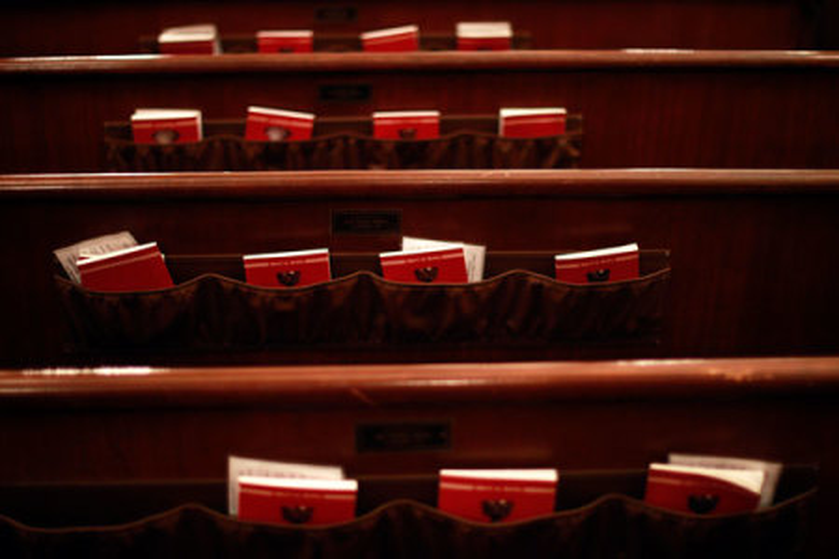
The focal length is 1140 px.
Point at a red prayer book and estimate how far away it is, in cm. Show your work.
Pixel: (297, 500)
Edges: (239, 498), (355, 502)
Span in pixels = √((355 - 239)² + (502 - 498)²) = 116 px
Physical span ≈ 15.2 cm
Depth = focal length × physical span / span in pixels = 1140 × 15.2 / 116 = 149.4 cm
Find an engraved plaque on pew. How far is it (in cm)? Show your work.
Pixel: (403, 436)
Edges: (357, 438), (450, 435)
Span in pixels = √((450 - 357)² + (438 - 435)²) = 93 px
Physical span ≈ 12.2 cm
Depth = focal length × physical span / span in pixels = 1140 × 12.2 / 93 = 149.5 cm
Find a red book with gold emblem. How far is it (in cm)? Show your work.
Pixel: (703, 489)
Edges: (647, 487), (759, 490)
Span in pixels = √((759 - 647)² + (490 - 487)²) = 112 px
Physical span ≈ 14.8 cm
Depth = focal length × physical span / span in pixels = 1140 × 14.8 / 112 = 150.6 cm
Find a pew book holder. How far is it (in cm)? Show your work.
Pixel: (370, 306)
Edges: (68, 312), (660, 300)
Span in pixels = √((660 - 68)² + (312 - 300)²) = 592 px
Physical span ≈ 100.7 cm
Depth = focal length × physical span / span in pixels = 1140 × 100.7 / 592 = 193.9 cm
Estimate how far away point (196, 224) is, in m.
1.894
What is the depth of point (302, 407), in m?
1.459
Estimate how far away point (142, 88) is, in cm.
244.4
